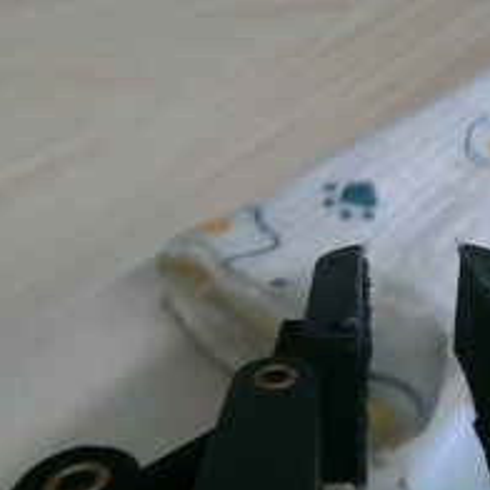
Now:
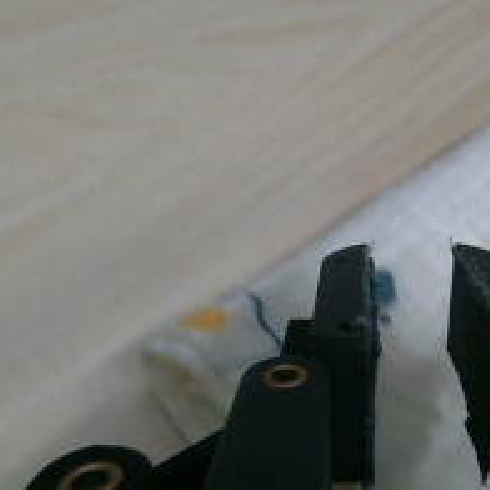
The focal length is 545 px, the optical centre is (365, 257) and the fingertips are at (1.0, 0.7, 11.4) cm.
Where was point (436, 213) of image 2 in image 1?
[410, 143]
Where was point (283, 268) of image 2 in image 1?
[280, 192]
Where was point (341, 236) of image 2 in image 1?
[328, 165]
